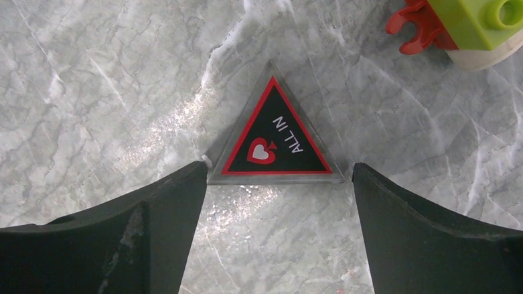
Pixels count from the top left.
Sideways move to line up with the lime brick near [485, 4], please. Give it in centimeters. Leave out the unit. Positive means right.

6.4

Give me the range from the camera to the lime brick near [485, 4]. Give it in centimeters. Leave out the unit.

8.5

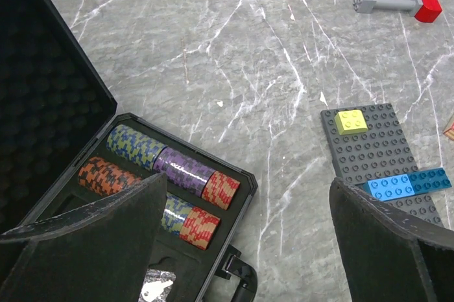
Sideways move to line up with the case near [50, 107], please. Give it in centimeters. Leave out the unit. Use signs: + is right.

-21.7

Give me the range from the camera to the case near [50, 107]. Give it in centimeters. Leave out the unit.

29.4

